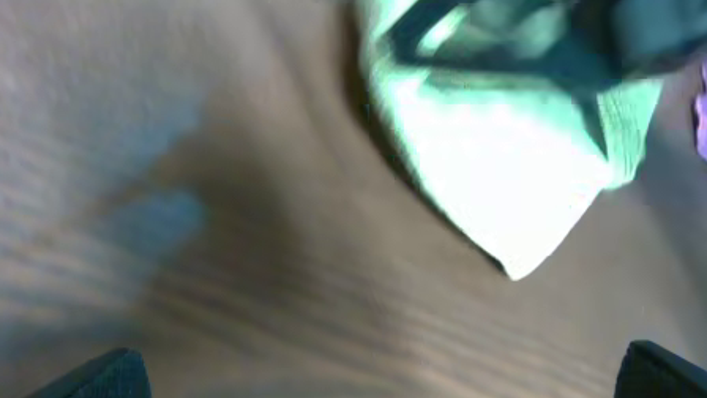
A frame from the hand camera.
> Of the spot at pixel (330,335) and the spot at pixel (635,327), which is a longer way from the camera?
The spot at pixel (635,327)
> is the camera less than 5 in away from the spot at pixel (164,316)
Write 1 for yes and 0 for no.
0
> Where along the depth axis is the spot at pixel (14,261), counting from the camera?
6.2 in
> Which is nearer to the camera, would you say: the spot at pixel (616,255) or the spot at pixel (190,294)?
The spot at pixel (190,294)
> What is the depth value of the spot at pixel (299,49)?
9.6 in
